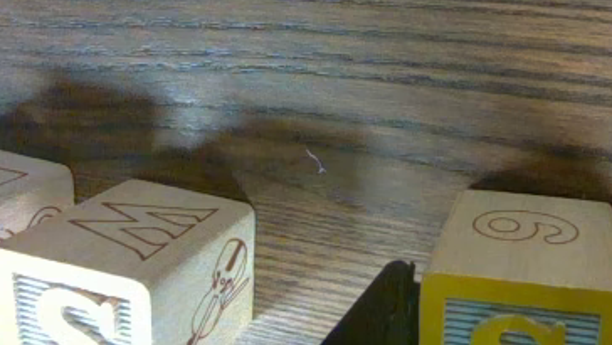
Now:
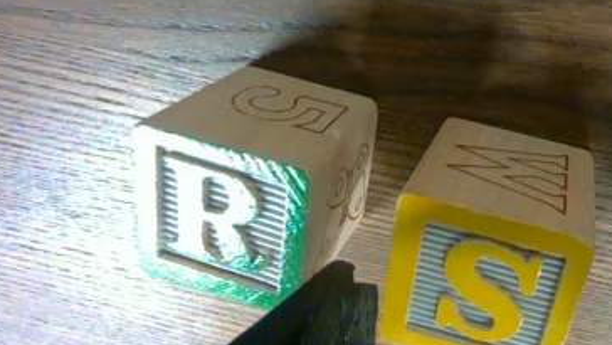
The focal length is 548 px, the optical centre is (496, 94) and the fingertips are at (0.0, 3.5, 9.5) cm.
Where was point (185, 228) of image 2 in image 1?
out of view
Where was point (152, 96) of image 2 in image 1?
out of view
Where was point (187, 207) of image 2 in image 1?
out of view
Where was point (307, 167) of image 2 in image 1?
out of view
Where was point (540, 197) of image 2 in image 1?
[136, 246]
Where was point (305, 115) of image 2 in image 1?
out of view
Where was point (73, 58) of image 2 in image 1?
out of view
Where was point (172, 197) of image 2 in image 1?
out of view
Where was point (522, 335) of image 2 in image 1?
out of view
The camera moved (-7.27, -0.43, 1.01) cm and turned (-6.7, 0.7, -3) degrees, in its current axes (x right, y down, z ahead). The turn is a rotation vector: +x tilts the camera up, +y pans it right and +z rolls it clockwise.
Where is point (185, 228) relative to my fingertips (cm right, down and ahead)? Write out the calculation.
Match in image 1: out of view, so can't triangulate
Estimated depth ≈ 9.0 cm
Right of the camera = (x - centre x) · depth / focal length = (185 - 496) · 9.0 / 548 = -5.1 cm
Down from the camera = (y - centre y) · depth / focal length = (228 - 94) · 9.0 / 548 = 2.2 cm
From the fingertips = (right, down, depth) - fingertips = (-5.1, 2.2, 9.0) - (0.0, 3.5, 9.5) = (-5.1, -1.3, -0.5) cm
Would closing now pinch that exact spot? no
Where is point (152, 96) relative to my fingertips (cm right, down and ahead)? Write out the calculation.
Match in image 1: out of view, so can't triangulate
Estimated depth ≈ 11.8 cm
Right of the camera = (x - centre x) · depth / focal length = (152 - 496) · 11.8 / 548 = -7.4 cm
Down from the camera = (y - centre y) · depth / focal length = (96 - 94) · 11.8 / 548 = 0.0 cm
From the fingertips = (right, down, depth) - fingertips = (-7.4, 0.0, 11.8) - (0.0, 3.5, 9.5) = (-7.4, -3.5, 2.3) cm
Would closing now pinch that exact spot? no
